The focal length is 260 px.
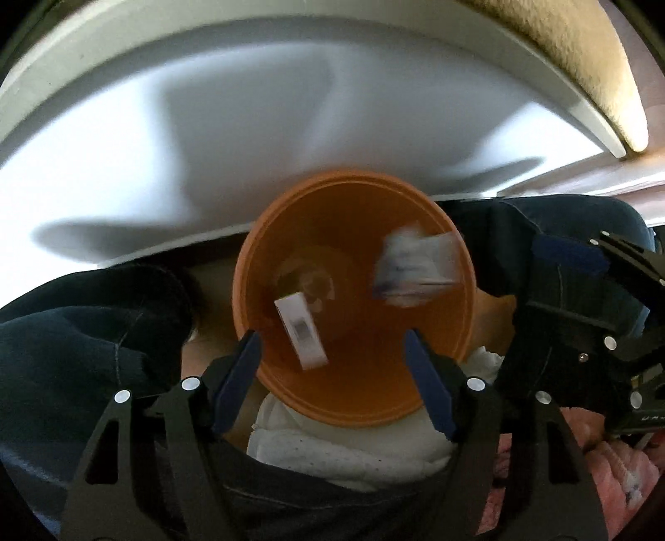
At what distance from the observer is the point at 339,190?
9.19 inches

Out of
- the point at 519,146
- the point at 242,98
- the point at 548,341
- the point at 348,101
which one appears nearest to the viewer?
the point at 242,98

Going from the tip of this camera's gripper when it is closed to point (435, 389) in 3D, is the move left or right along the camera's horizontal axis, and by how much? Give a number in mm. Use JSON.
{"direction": "right", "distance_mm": 37}

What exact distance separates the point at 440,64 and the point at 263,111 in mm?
102

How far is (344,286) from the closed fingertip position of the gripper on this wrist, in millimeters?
296

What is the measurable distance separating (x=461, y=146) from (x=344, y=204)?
14.5cm

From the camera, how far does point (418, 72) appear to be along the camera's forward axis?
103 mm

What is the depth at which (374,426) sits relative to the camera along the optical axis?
0.716ft

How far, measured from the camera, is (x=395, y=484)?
0.168 metres

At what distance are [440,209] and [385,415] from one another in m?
0.209

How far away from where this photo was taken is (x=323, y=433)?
214 mm

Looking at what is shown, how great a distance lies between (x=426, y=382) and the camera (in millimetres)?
87

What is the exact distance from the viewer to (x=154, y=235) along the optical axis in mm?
265

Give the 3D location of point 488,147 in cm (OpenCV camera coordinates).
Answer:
(17.6, -14.0, 22.9)

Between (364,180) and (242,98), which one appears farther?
(364,180)

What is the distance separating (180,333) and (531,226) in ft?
1.470

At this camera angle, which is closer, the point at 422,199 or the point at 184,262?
the point at 422,199

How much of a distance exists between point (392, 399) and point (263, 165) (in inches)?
10.09

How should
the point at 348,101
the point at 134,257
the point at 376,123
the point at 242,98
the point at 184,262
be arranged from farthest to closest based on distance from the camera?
1. the point at 184,262
2. the point at 134,257
3. the point at 376,123
4. the point at 348,101
5. the point at 242,98

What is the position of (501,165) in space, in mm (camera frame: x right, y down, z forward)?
(250, -157, 301)

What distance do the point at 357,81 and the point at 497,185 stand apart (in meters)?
0.458

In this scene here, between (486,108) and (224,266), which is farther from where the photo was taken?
(224,266)

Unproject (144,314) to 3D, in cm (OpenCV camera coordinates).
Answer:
(-20.4, 4.7, 21.7)

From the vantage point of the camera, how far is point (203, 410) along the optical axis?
6.4 centimetres

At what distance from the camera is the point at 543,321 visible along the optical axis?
0.647ft

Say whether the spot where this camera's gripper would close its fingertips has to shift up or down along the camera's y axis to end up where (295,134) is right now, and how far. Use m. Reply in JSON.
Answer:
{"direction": "up", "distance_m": 0.128}

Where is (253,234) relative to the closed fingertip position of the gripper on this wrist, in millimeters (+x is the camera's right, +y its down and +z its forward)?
(-63, -63, 61)
